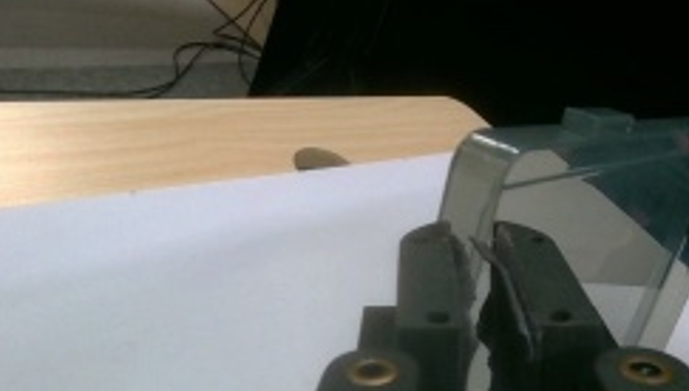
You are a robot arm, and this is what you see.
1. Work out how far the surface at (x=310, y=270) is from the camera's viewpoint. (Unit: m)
0.307
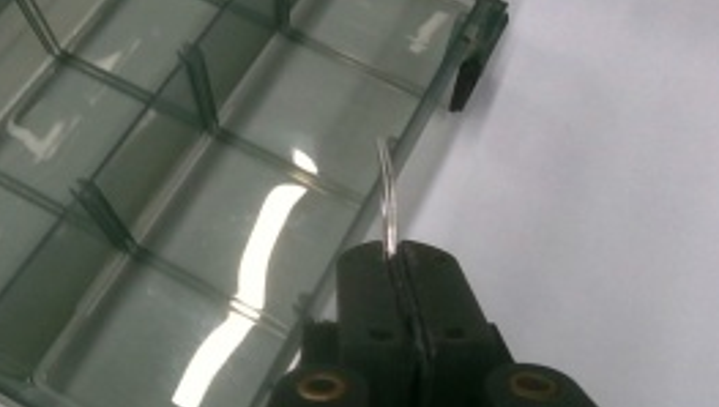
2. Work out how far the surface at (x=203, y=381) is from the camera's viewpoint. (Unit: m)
0.167
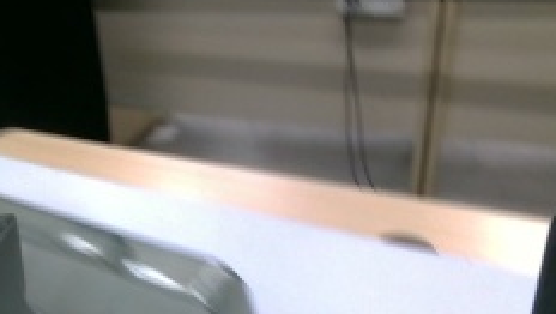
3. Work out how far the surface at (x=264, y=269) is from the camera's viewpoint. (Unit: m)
0.379
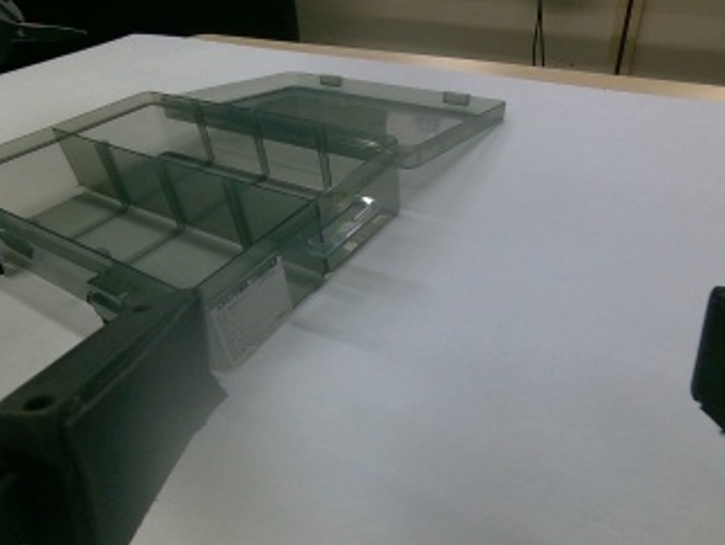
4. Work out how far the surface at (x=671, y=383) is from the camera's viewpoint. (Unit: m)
0.159
